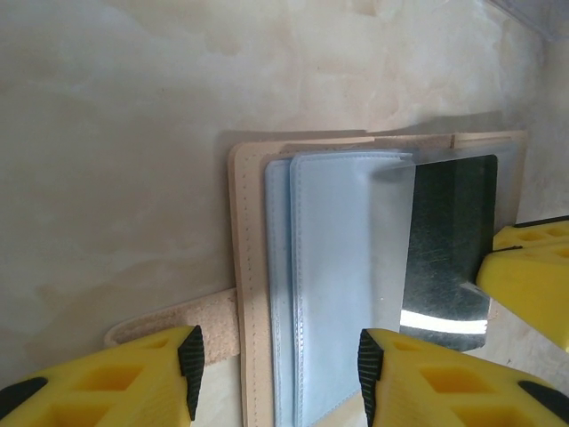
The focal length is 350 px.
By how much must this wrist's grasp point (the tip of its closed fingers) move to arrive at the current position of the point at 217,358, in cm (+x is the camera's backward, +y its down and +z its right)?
(-1.1, 0.8, -1.9)

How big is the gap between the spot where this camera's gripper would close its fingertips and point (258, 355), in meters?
0.02

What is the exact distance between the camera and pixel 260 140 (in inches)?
3.96

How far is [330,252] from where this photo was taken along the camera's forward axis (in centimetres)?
11.4

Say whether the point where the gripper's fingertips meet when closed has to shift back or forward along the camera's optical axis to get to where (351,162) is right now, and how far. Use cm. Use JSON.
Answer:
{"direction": "forward", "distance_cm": 1.9}

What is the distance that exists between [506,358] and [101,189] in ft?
0.99

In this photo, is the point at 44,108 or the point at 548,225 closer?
the point at 44,108

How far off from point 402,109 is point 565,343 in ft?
0.34

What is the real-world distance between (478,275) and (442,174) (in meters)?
0.05

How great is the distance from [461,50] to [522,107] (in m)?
0.08

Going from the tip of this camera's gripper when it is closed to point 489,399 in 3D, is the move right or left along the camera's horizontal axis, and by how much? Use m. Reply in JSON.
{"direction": "right", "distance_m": 0.034}

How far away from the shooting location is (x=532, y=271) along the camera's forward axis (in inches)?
5.11

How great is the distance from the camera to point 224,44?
0.09 meters

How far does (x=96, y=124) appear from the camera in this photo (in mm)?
75

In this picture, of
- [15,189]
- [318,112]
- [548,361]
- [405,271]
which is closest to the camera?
[15,189]

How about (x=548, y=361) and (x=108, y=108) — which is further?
(x=548, y=361)

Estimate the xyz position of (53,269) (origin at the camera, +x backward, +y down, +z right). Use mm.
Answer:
(-76, 11, -49)

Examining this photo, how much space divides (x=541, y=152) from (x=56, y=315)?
27.7 centimetres

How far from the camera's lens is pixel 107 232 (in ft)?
0.27

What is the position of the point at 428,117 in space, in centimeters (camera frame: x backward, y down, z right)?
(-14.7, -4.2, 6.3)

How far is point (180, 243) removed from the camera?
92 millimetres

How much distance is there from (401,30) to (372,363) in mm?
114

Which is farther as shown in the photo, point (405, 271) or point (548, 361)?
point (548, 361)

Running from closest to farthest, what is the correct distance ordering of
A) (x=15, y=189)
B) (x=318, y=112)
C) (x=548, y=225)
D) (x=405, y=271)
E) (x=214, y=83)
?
(x=15, y=189) < (x=214, y=83) < (x=318, y=112) < (x=405, y=271) < (x=548, y=225)

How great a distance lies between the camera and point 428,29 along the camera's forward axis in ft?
0.45

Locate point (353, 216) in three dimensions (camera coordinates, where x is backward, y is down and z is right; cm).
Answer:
(-11.7, 0.0, 2.5)

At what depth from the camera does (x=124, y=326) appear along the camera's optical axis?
8.7cm
